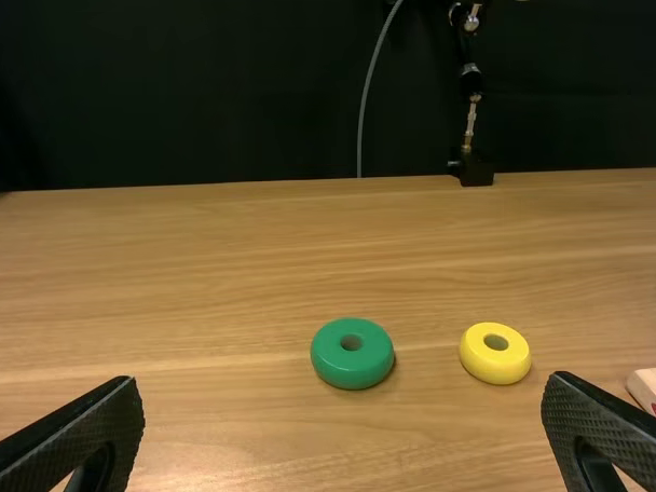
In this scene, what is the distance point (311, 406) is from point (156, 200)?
390 millimetres

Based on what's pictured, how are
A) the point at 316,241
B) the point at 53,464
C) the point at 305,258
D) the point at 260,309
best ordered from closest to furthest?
the point at 53,464 < the point at 260,309 < the point at 305,258 < the point at 316,241

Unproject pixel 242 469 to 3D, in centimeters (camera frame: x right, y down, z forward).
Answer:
(-4.7, 12.4, 23.2)

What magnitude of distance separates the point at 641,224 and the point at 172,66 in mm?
646

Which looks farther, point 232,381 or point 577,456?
point 232,381

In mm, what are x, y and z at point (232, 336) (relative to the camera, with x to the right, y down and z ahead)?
(-74, 70, 328)

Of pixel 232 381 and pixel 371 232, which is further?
pixel 371 232

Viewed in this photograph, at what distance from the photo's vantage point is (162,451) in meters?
0.24

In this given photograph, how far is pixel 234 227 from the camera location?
1.592ft

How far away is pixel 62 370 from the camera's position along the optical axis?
0.30m

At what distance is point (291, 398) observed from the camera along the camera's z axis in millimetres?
275

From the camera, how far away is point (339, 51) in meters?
0.61

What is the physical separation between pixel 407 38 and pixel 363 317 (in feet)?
1.51

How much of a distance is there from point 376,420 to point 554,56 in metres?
0.65

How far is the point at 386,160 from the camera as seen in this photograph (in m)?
0.70

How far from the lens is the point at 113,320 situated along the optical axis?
34.3 cm

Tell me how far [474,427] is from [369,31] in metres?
0.55

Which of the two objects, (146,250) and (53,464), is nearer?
(53,464)

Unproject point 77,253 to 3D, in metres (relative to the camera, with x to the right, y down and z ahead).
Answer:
(-0.260, 0.007, 0.438)

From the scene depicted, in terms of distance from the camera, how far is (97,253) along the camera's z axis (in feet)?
1.44

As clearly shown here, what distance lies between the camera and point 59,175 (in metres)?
0.67

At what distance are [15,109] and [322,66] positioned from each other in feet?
1.48

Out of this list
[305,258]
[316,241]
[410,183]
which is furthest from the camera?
[410,183]
